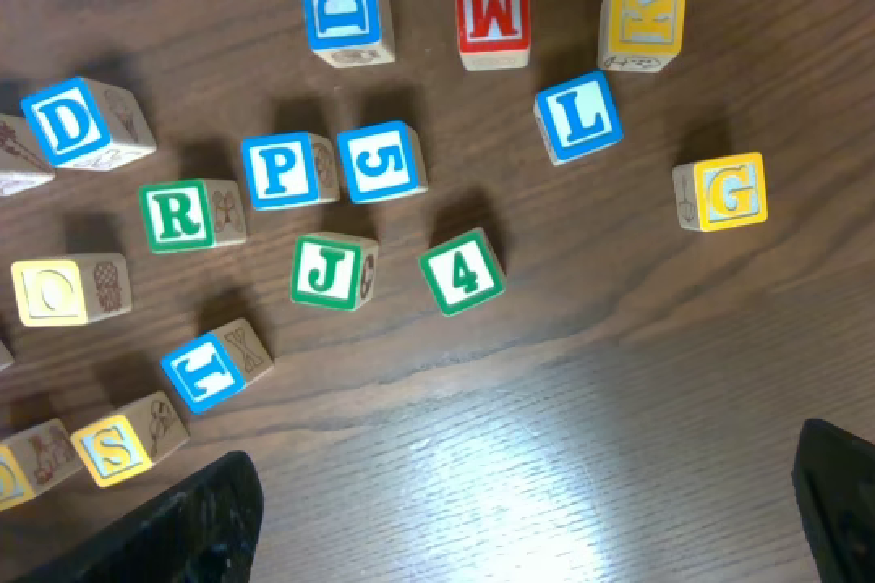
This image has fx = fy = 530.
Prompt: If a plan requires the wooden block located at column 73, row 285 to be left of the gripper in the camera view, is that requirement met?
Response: yes

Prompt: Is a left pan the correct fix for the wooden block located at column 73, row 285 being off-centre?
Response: yes

